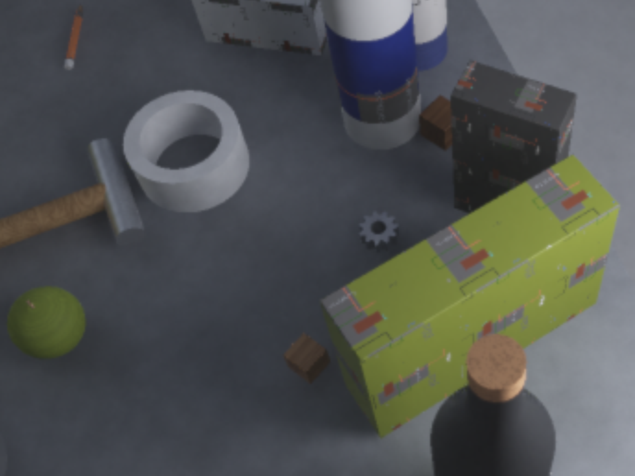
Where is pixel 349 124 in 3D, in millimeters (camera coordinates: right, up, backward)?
(32, 108, -905)

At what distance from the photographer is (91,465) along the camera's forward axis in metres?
0.790

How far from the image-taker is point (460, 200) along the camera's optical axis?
0.850 meters

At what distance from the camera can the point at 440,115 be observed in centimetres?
88.6

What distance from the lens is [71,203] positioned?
0.900 m

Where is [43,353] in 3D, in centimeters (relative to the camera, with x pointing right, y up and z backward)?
(-22.4, -9.6, -81.4)

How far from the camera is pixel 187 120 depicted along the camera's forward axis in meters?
0.936

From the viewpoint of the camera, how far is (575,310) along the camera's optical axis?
78.2cm

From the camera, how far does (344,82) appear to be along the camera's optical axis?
84.9 cm

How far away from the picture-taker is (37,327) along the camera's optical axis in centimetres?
80.4

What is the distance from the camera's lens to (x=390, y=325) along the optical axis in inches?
25.29
